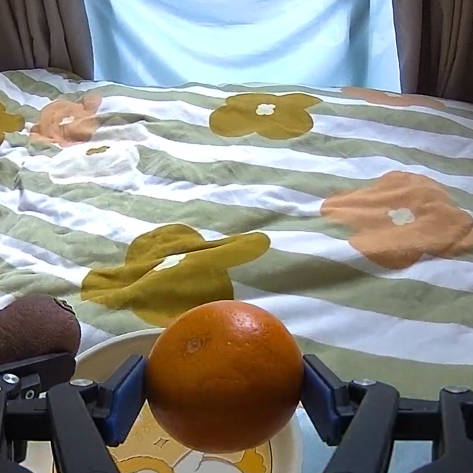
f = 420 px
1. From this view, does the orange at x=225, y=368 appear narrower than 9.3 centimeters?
yes
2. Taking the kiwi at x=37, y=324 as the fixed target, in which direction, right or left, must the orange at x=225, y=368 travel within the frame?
left
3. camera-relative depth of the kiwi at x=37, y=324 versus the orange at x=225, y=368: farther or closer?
farther
